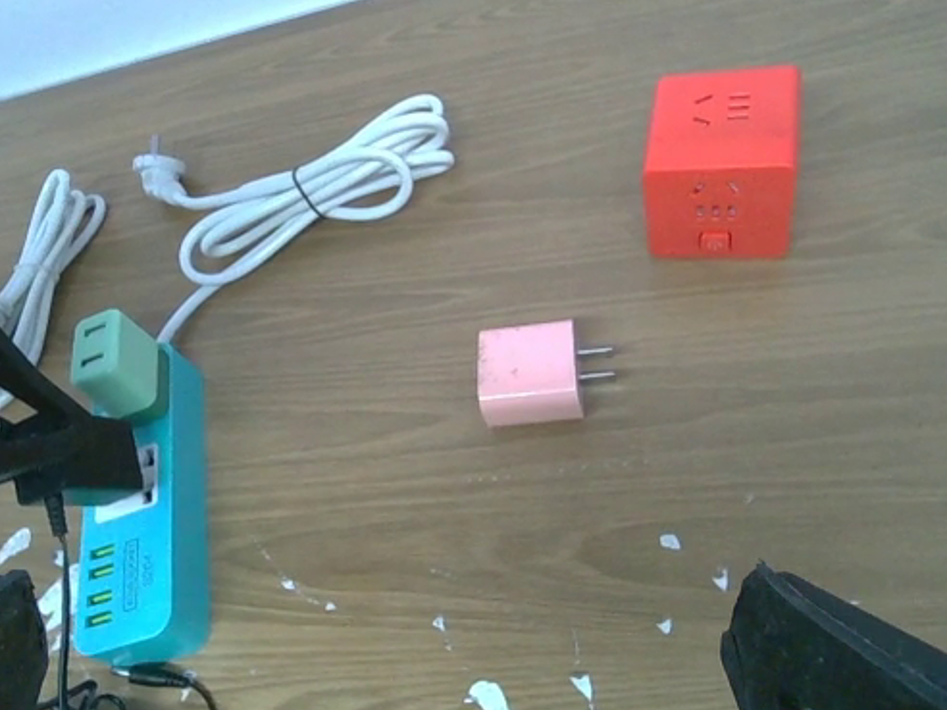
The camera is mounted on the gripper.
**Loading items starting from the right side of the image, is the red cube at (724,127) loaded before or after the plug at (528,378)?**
before

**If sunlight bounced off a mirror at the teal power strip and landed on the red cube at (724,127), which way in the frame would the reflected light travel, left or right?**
right

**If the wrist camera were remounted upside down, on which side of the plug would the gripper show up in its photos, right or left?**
right

